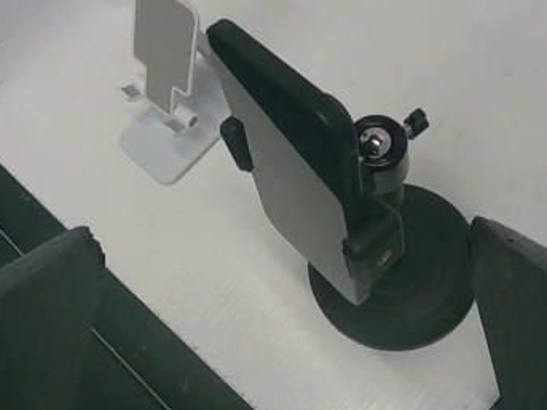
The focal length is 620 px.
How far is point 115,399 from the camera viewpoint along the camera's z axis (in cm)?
41.8

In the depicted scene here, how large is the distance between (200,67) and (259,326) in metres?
0.225

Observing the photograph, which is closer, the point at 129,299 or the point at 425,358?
the point at 425,358

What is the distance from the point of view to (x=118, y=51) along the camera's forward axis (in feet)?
1.798

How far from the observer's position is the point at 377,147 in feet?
0.851

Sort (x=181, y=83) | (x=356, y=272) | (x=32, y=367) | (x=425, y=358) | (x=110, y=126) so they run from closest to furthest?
(x=32, y=367) < (x=356, y=272) < (x=425, y=358) < (x=181, y=83) < (x=110, y=126)

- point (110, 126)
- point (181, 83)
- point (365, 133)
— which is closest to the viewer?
point (365, 133)

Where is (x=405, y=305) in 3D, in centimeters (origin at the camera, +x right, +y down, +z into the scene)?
(8.3, 6.2, 39.2)

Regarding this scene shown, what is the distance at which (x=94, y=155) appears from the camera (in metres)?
0.507

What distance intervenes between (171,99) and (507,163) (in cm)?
24.2

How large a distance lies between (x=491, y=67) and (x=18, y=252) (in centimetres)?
38.9

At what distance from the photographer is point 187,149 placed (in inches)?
19.19

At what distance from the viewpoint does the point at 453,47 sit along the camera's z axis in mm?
478

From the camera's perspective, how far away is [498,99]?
45.1 centimetres

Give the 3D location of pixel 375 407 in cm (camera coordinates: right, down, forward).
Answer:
(6.2, 12.2, 38.5)

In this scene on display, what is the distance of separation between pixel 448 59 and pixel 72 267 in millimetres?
406

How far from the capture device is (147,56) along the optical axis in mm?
440

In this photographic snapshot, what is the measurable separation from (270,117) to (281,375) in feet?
0.769

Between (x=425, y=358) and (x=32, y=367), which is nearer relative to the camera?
(x=32, y=367)

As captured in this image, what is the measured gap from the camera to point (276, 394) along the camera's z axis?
0.400 meters

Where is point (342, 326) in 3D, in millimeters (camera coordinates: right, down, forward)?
(44, 76, 400)

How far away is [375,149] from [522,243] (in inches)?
5.57

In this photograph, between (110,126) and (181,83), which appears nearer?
(181,83)
